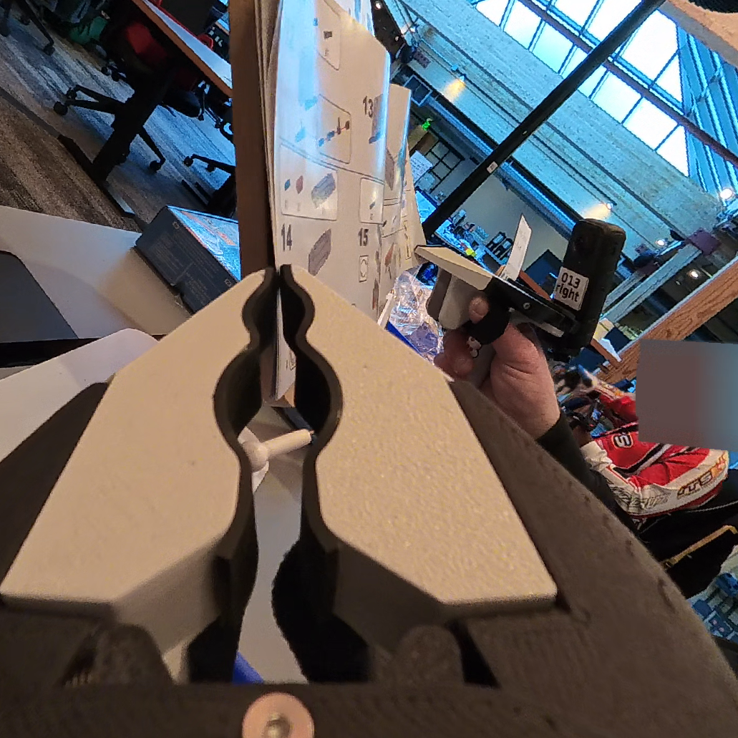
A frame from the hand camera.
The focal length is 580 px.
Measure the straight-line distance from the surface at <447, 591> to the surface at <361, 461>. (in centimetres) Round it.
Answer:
2
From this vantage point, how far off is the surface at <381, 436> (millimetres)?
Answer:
86
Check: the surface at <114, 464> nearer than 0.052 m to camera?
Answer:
no
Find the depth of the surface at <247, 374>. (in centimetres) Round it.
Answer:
10
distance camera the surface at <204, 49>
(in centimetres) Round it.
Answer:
266
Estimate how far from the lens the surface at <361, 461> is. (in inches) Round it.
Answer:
3
